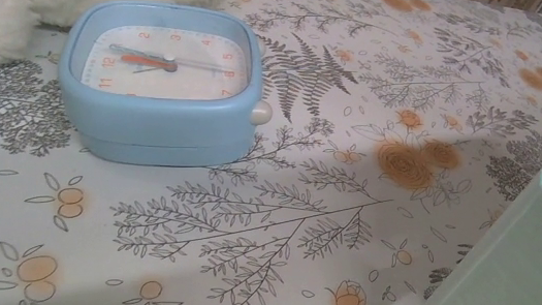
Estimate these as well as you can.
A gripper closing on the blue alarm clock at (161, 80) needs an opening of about 3 inches.
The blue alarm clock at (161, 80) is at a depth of 8 inches.
